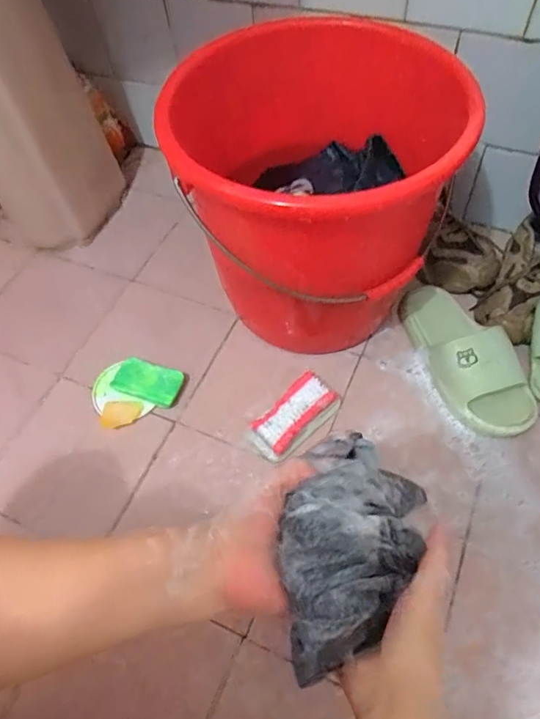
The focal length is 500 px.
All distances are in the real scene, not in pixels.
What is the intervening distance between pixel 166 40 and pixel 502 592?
37.18 inches

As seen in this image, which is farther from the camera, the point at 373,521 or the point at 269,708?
the point at 269,708

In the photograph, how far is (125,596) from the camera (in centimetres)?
30.5

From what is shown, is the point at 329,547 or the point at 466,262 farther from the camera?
the point at 466,262

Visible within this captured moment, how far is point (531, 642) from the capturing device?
53.2cm

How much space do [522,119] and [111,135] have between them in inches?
27.97

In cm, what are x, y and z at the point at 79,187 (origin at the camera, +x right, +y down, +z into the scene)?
(-35.3, -31.8, 92.9)

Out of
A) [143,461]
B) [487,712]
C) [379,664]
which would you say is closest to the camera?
[379,664]

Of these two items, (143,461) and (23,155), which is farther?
(23,155)

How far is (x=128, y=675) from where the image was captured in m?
0.54

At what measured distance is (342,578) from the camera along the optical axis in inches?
13.05

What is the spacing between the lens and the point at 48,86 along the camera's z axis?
0.80 metres

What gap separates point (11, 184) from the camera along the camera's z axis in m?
0.89

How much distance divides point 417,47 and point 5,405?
2.503 ft

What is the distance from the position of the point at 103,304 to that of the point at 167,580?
0.58 m

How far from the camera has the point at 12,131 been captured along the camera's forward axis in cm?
83.0

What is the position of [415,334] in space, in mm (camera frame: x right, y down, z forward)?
(217, -37, 738)

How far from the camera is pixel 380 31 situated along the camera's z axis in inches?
25.63

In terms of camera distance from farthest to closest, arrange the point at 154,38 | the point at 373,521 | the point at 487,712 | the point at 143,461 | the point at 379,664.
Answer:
the point at 154,38 > the point at 143,461 > the point at 487,712 > the point at 373,521 > the point at 379,664

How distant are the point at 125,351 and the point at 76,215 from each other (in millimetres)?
361

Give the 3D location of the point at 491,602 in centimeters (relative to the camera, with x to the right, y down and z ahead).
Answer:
(24.9, 27.5, 55.6)

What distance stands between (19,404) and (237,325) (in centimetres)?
33.8

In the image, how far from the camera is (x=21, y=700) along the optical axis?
516 millimetres
